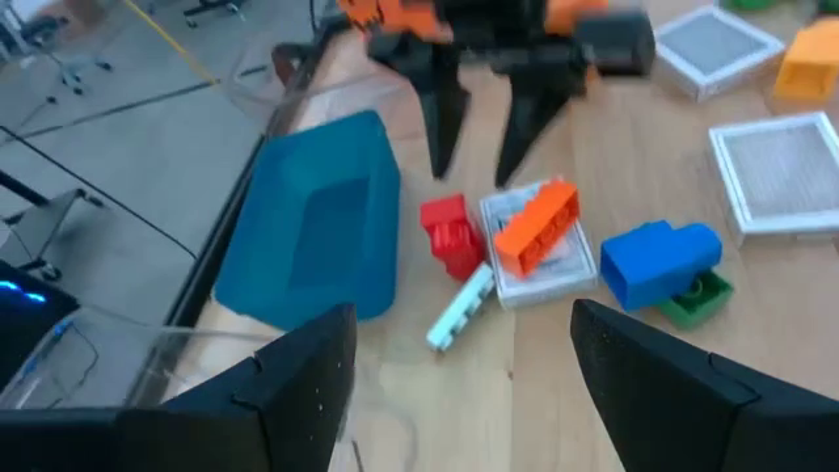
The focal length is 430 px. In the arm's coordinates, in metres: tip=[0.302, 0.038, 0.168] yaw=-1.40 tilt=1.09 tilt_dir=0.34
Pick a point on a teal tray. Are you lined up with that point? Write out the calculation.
Teal tray: at (321, 223)
Where the gripper would land if lowered straight down: (543, 469)
Error right in the picture ≈ -0.171 m
Error up in the picture ≈ 0.229 m
Picture right, in the arm's axes = (cos(yaw), sin(yaw)) = (cos(-1.40), sin(-1.40)) = (0.170, -0.985)
Picture up, in the arm's axes = (-sin(yaw), cos(yaw)) = (0.985, 0.170)
Move = error right × picture right + error up × picture up = -0.171 × (0.170, -0.985) + 0.229 × (0.985, 0.170) = (0.196, 0.207) m
Goal = tip + move = (0.302, 0.038) + (0.196, 0.207) = (0.498, 0.245) m
Distance to move = √(0.196² + 0.207²) = 0.285 m
Lined up (within 0.02 m)? 0.285 ≥ 0.02, so no
